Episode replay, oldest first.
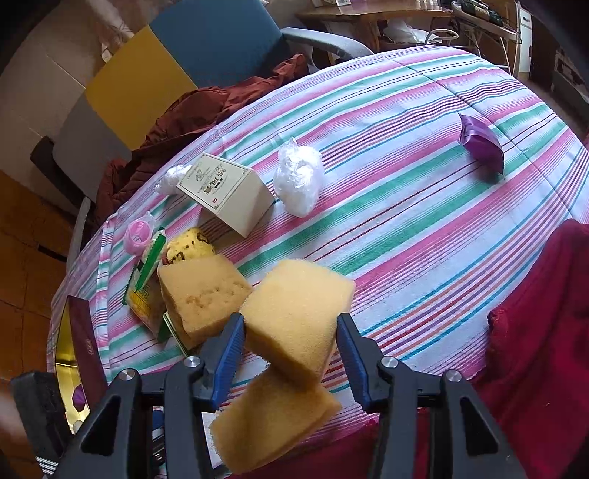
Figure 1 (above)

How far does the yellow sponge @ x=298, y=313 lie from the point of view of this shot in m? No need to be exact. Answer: ~0.12 m.
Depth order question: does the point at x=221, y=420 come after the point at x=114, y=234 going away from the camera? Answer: Nope.
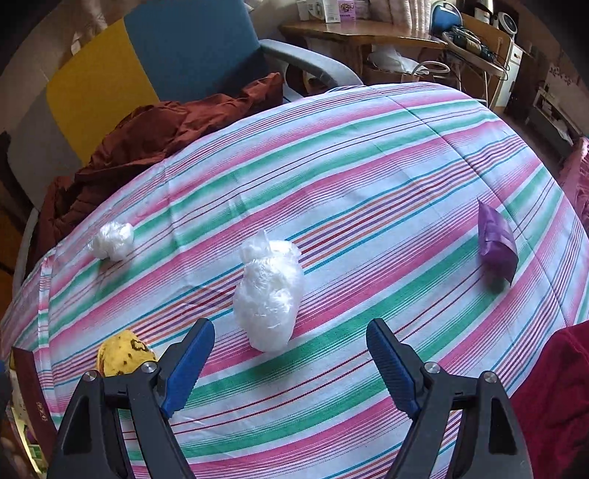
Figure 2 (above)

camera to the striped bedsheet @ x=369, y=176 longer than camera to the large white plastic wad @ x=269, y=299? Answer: Yep.
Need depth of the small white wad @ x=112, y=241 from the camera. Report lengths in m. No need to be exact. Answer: ~0.18 m.
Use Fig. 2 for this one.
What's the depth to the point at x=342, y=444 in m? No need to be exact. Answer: ~0.10 m.
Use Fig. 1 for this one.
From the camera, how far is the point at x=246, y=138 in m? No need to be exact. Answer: ~0.30 m.
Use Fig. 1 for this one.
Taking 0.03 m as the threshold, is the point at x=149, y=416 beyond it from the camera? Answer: Yep.
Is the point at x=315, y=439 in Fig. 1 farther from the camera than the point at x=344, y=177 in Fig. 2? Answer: Nope.
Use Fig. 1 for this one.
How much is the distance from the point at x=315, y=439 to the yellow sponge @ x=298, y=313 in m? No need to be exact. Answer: ~0.11 m.
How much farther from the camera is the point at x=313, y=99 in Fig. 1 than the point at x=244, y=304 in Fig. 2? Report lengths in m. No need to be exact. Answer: 0.16 m.
